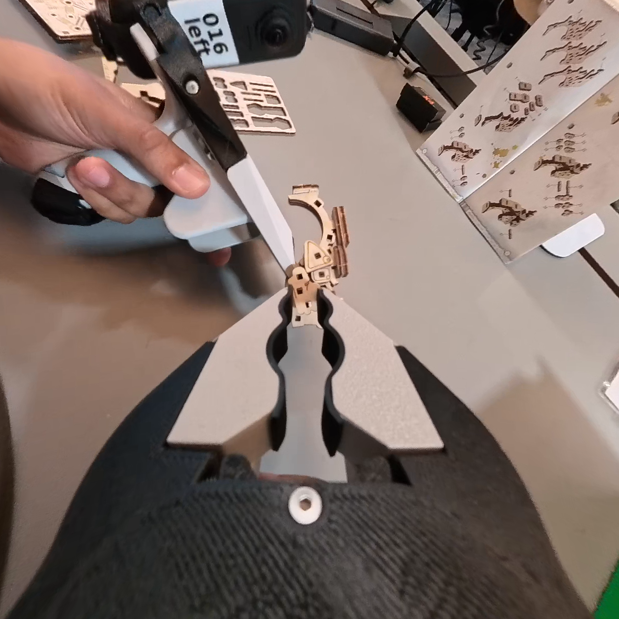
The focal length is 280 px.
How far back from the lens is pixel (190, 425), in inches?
~2.6 inches
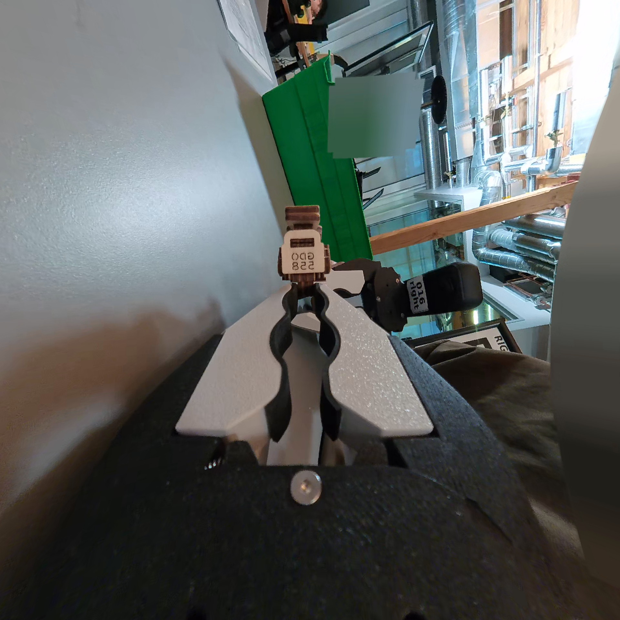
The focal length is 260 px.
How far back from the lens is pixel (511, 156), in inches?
~136.9 inches
